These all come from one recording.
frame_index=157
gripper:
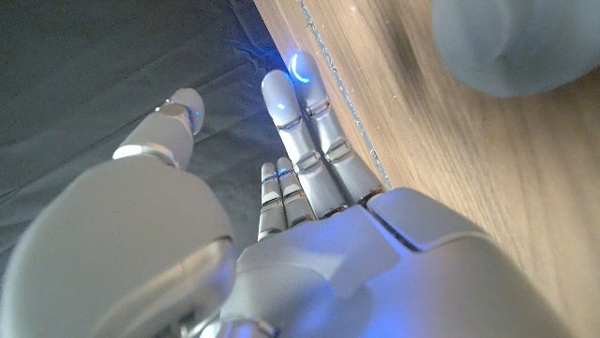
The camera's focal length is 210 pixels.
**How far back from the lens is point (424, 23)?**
approximately 11.9 cm

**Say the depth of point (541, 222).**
approximately 11.4 cm

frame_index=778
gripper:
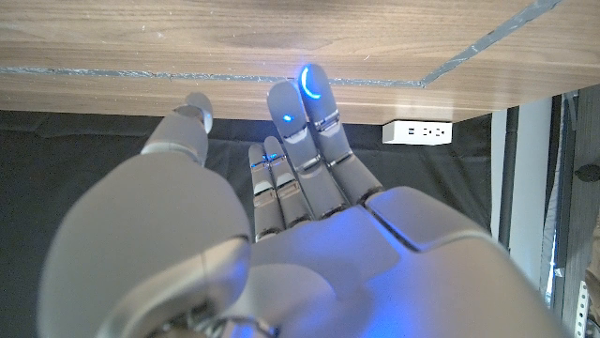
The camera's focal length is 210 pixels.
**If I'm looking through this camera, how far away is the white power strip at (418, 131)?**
approximately 49.6 cm

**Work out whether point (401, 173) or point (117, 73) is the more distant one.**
point (401, 173)

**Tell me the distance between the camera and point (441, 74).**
approximately 26.6 cm

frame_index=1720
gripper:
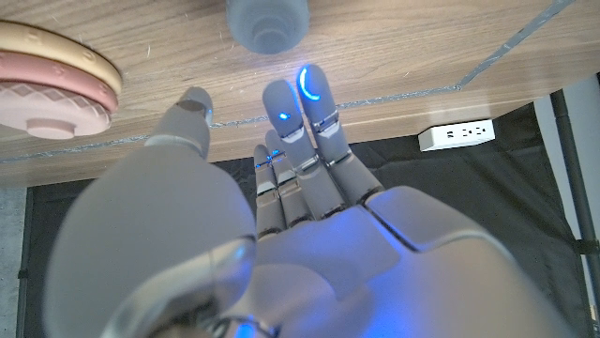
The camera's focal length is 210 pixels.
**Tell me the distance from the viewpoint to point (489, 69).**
approximately 28.0 cm

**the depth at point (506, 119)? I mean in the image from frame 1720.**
approximately 50.8 cm

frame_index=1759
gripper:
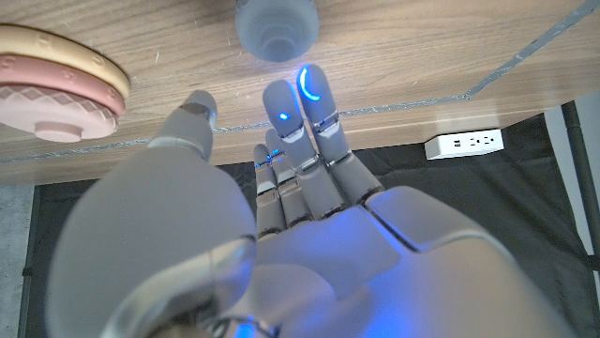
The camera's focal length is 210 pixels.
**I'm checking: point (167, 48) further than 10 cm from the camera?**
yes

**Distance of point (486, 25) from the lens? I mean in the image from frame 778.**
approximately 17.7 cm

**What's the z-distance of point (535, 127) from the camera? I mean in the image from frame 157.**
approximately 9.4 cm

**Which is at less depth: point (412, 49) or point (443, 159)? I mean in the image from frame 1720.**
point (412, 49)

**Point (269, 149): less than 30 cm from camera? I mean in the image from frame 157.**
no

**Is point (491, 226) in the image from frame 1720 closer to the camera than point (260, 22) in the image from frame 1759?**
no

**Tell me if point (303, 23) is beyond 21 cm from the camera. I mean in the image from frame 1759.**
no

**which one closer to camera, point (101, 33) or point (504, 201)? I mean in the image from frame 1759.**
point (101, 33)

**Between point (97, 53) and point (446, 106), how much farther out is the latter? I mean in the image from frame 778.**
approximately 14.7 cm

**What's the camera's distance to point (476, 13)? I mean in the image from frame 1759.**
approximately 17.0 cm

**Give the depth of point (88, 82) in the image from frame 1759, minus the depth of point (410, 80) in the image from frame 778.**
-11.3 cm

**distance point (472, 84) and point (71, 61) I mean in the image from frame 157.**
approximately 70.8 cm

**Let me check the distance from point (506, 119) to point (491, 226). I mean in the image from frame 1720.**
approximately 24.1 cm

